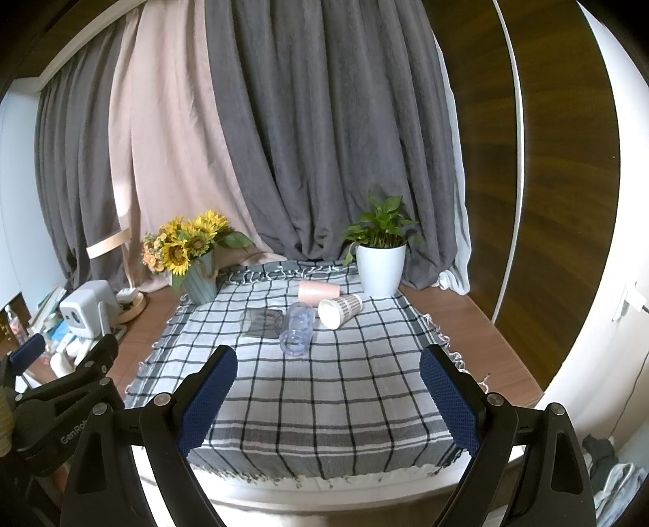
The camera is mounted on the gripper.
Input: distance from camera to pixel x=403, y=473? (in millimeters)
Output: Approx. 373 millimetres
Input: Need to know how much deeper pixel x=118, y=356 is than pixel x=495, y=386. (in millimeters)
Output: Approx. 116 millimetres
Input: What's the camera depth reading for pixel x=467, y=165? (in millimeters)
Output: Approx. 575 millimetres
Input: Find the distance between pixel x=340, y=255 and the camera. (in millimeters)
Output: Approx. 841 millimetres
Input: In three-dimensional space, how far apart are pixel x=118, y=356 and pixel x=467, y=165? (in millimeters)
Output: Approx. 1118 millimetres
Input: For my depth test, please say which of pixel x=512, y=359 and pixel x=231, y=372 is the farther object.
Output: Pixel x=512, y=359
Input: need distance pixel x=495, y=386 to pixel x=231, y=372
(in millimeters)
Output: Approx. 491 millimetres
